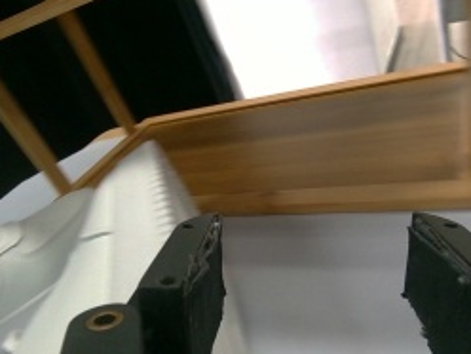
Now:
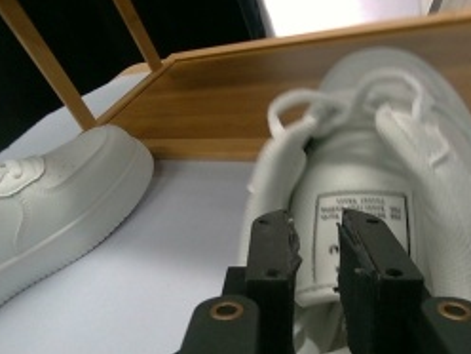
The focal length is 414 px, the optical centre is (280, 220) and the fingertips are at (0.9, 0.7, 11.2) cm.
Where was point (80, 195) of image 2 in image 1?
[59, 258]
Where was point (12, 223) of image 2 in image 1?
out of view
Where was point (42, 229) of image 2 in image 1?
[20, 294]
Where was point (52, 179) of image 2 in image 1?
[30, 244]
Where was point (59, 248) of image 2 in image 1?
[38, 312]
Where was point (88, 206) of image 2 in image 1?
[67, 269]
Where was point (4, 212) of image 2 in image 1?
out of view
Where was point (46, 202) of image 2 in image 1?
[24, 267]
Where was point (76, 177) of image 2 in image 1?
[55, 241]
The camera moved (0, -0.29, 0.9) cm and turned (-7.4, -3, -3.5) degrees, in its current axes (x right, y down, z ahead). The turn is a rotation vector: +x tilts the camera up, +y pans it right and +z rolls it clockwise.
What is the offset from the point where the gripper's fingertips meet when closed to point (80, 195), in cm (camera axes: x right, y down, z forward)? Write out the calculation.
In image 1: (59, 258)
Lens distortion: small
Corrected for the turn = (59, 258) rotated by (7.4, 3, 3.5) degrees = (86, 192)
Disparity in x = 86 - 80 = 6 px, too small to triangulate
Estimated depth ≈ 31.1 cm
Right of the camera = (x - centre x) × depth / focal length = (80 - 280) × 31.1 / 414 = -15.0 cm
Down from the camera = (y - centre y) × depth / focal length = (195 - 220) × 31.1 / 414 = -1.9 cm
Offset = (right, down, depth) - fingertips = (-15.0, -1.9, 31.1) - (0.9, 0.7, 11.2) = (-15.9, -2.6, 19.9) cm
Between the fingers? no
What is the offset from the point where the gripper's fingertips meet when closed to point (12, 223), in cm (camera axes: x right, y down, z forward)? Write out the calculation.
In image 1: out of view, so can't triangulate
Estimated depth ≈ 28.9 cm
Right of the camera ≈ -18.9 cm
Down from the camera ≈ 0.2 cm
Offset = (right, down, depth) - fingertips = (-18.9, 0.2, 28.9) - (0.9, 0.7, 11.2) = (-19.8, -0.5, 17.7) cm
Between the fingers? no
